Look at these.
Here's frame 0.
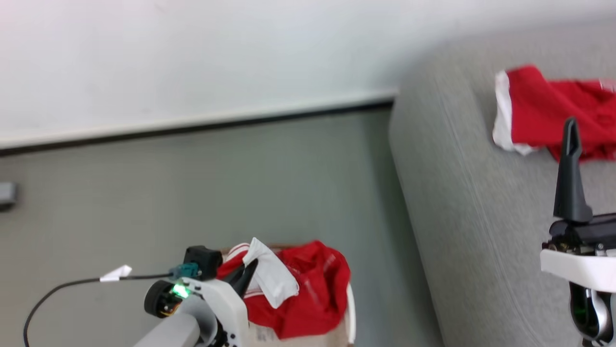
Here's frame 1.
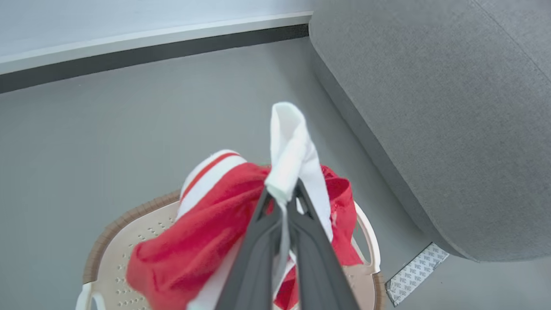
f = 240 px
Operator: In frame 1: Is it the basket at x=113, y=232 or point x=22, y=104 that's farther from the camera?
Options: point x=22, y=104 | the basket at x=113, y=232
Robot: point x=22, y=104
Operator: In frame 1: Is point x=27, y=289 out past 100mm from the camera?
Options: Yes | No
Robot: Yes
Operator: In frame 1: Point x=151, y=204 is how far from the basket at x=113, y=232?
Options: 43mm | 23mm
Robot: 43mm
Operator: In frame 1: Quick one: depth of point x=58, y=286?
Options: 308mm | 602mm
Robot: 308mm
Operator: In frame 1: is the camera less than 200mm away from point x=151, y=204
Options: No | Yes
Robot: No
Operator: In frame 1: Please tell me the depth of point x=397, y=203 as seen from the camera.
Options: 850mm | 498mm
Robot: 498mm
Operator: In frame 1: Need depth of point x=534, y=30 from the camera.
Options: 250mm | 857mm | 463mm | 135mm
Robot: 250mm
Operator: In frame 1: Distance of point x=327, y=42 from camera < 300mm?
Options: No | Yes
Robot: No
